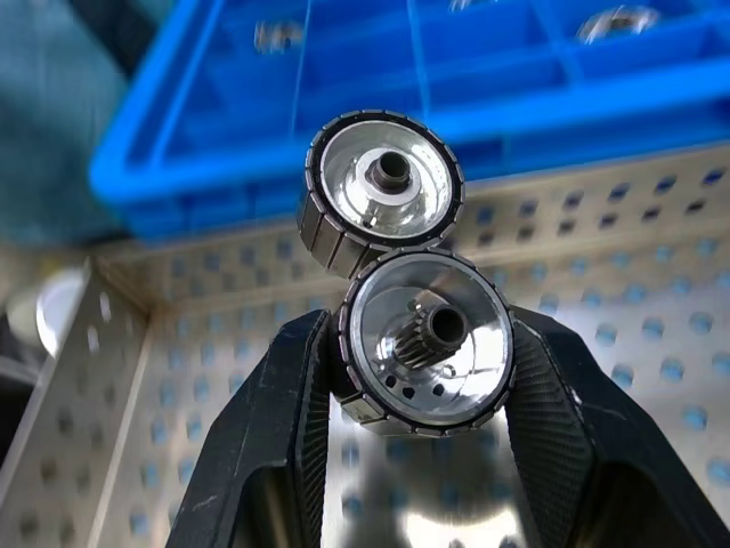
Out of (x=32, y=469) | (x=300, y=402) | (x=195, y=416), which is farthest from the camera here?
(x=195, y=416)

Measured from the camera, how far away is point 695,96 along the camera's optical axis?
12.4 cm

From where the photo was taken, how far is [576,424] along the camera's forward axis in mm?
62

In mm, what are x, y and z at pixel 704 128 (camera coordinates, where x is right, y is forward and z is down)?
(104, 133, -44)

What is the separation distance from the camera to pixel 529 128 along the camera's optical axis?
13.0cm

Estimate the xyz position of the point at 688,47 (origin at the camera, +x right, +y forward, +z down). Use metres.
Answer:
(0.128, 0.171, -0.089)

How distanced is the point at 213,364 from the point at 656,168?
0.537ft

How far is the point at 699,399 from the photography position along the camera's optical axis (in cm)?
12.9

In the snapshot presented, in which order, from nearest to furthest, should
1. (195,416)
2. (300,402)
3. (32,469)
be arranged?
(300,402)
(32,469)
(195,416)

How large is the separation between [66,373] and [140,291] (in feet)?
0.14

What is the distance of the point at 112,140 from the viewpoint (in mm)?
185

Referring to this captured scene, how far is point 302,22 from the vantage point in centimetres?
25.3

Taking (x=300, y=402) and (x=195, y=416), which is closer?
(x=300, y=402)

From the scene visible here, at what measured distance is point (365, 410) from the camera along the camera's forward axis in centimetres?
8.0

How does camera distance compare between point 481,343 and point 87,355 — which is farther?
point 87,355

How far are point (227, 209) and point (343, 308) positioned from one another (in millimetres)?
87

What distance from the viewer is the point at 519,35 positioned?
0.21 metres

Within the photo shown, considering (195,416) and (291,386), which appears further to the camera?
(195,416)

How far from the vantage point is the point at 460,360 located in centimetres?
8.3

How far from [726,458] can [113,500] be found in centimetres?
18.3

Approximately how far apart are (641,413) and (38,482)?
0.15 m

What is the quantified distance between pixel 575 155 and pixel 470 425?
0.10m

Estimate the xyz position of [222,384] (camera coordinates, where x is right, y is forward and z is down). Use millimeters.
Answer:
(-49, 163, 40)
